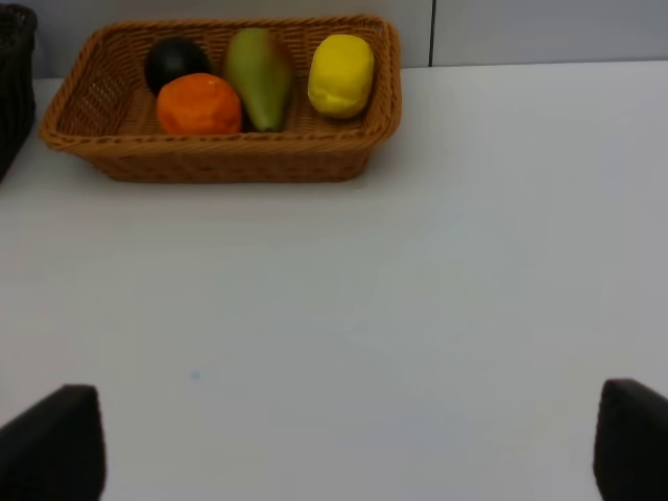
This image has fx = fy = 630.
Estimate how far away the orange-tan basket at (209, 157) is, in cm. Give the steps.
True size: about 29.4 cm
Edges: (49, 106), (401, 97)
Size in pixels = sqrt((401 - 49)^2 + (106 - 97)^2) = 352 px
Distance = focal length * true size / size in pixels = 630 * 29.4 / 352 = 52.6 cm
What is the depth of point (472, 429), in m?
0.395
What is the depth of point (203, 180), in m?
0.554
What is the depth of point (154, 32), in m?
0.625
